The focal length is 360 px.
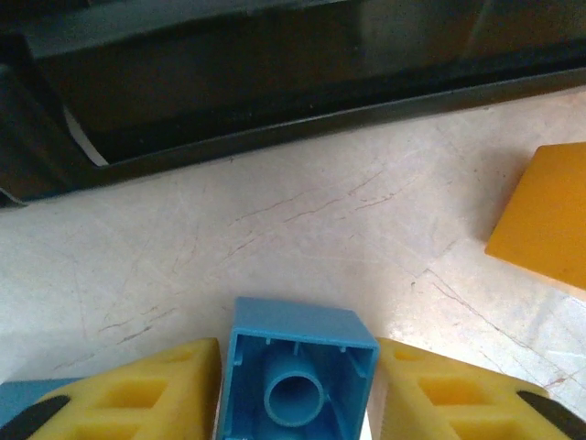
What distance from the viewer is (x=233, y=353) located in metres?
0.075

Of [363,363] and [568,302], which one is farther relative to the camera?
[568,302]

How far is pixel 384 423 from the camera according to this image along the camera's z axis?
0.072 meters

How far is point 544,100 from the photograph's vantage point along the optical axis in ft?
0.317

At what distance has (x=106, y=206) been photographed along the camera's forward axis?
0.089 m

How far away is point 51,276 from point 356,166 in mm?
83

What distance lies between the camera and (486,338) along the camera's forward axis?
0.105 m

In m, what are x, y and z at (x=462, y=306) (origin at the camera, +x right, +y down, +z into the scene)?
(0.050, 0.025, 0.103)

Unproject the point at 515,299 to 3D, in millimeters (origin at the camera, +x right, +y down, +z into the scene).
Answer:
(67, 23, 104)

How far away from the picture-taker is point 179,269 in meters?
0.093

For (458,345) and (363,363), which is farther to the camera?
(458,345)

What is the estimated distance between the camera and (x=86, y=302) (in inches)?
3.62

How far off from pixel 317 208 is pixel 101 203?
55 mm

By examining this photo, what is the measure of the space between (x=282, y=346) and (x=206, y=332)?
0.072 ft

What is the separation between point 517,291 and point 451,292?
20mm

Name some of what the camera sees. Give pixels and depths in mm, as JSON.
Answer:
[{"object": "small blue lego", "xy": [298, 362], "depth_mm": 82}]

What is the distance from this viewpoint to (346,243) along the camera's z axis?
0.097 metres
